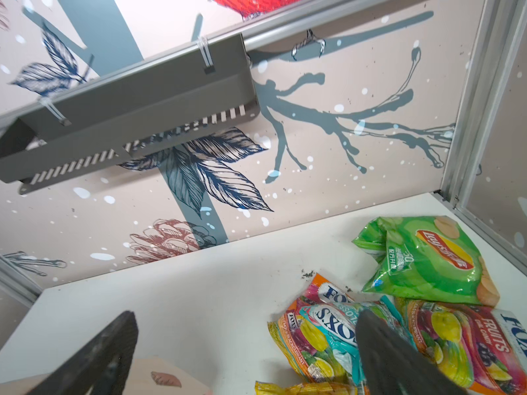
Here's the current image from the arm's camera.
Would the jaws have to travel up or down in the wrist-cam image to be aimed directly at the orange packet at 479,341? -> down
Would the jaws have to travel up or down in the wrist-cam image to be aimed directly at the multicoloured packet at 297,345? -> down
Would the jaws have to travel up or down in the wrist-cam image to be aimed directly at the teal packet at 332,321? -> down
from the fingertips, is the puffy green packet at 424,263 under 20cm away -> no
What's the remaining forward stroke to the teal packet at 332,321 in cm? Digits only. -> 13.6
How far forward, along the gripper's axis, is the multicoloured packet at 297,345 from the tips of the jaws in cm? Digits only. -> 14.5
How far past the fingertips, in the pointing direction, is the orange packet at 479,341 in cm? Digits only. -> 10.0
